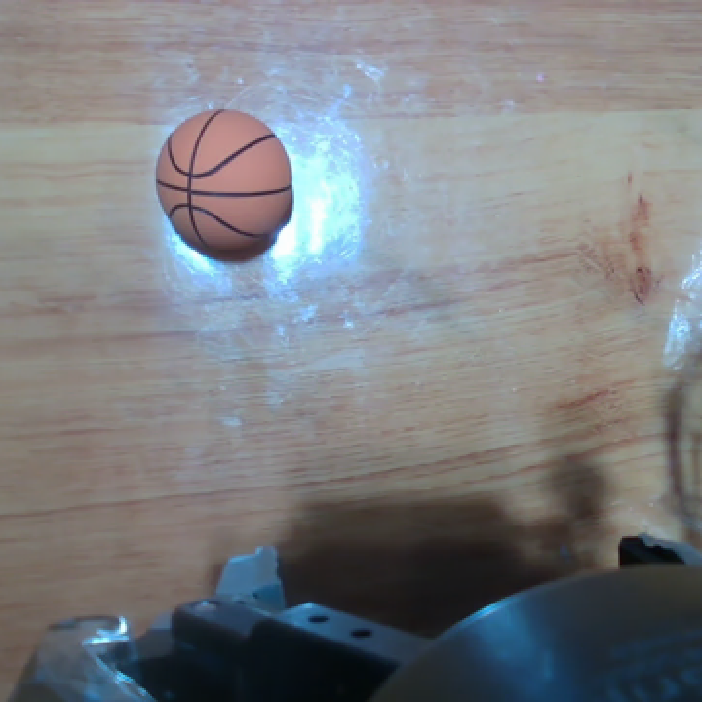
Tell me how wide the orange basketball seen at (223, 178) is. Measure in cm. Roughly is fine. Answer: 6
